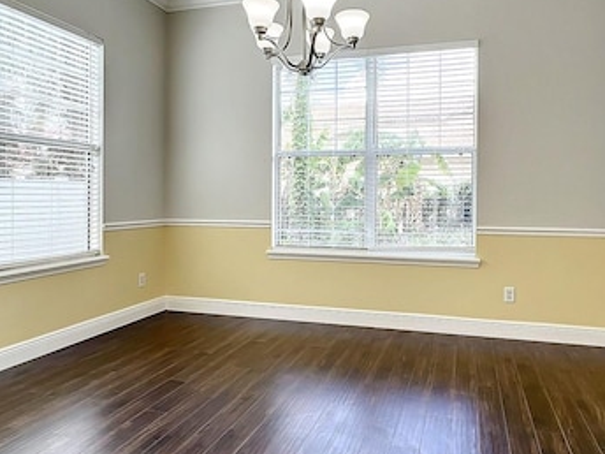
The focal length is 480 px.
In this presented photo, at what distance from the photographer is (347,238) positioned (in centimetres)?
417

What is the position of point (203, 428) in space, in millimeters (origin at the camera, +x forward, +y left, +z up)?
(2394, 461, -951)

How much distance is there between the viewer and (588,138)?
3.42 m

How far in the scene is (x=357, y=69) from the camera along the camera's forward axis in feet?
13.2

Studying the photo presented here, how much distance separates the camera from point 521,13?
351 cm

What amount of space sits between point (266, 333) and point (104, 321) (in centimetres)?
131

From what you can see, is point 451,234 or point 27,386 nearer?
point 27,386

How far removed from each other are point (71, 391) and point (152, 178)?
2.17 meters

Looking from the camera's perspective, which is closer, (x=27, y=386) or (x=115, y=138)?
(x=27, y=386)

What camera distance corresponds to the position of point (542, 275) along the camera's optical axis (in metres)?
3.61

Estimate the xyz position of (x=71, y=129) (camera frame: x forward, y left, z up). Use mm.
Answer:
(3668, 1705, 741)

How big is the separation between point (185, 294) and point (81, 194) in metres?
1.40

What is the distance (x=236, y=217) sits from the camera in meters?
4.50

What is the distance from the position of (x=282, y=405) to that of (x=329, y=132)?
7.74ft

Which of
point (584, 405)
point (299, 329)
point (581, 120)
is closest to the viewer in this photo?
point (584, 405)

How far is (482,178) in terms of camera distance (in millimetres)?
3704

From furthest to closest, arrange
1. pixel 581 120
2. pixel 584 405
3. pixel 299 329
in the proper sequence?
pixel 299 329
pixel 581 120
pixel 584 405

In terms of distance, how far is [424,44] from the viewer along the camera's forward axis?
3.78 m

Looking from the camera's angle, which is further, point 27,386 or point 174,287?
point 174,287

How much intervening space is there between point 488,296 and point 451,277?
32 cm

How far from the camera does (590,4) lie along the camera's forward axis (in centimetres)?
334

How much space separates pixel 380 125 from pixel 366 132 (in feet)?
0.44

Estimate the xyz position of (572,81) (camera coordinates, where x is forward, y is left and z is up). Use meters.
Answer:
(3.42, -2.04, 1.10)
